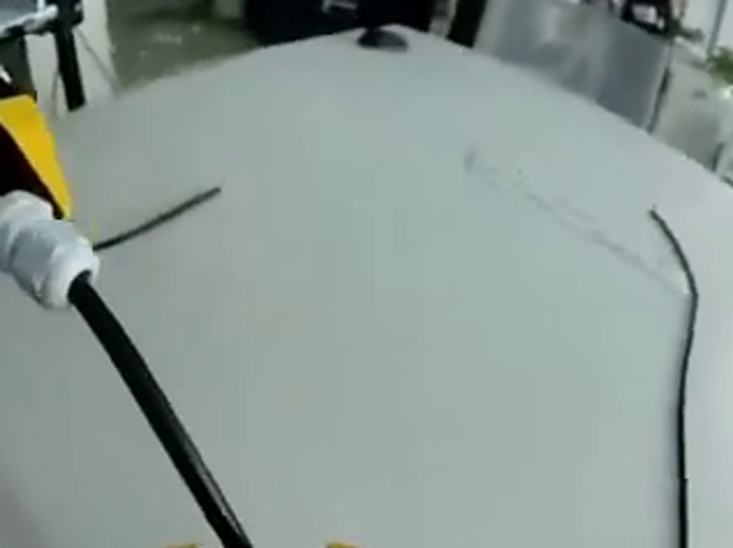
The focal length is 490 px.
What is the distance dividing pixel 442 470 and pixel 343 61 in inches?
29.12

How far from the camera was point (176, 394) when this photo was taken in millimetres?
268

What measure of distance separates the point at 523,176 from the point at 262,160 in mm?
313

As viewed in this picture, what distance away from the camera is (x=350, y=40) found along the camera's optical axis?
96.2 cm

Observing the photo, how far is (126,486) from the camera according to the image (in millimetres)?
217

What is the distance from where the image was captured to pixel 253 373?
29.2 cm

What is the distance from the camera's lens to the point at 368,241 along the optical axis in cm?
41.5

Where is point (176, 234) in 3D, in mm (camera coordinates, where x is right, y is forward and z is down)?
(-154, 379, -34)

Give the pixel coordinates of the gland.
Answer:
[31, 241]

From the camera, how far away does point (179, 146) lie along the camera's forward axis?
49.2 centimetres

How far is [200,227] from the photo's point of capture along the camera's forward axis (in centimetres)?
39.0

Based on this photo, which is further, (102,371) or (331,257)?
(331,257)

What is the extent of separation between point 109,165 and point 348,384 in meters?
0.344

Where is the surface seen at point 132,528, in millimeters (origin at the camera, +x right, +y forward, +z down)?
(-111, 201, 129)

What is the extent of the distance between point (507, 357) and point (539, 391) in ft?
0.116

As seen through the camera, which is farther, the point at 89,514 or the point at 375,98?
the point at 375,98

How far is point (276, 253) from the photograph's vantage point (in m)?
0.383

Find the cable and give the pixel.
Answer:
(165, 410)

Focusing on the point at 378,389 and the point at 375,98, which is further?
the point at 375,98
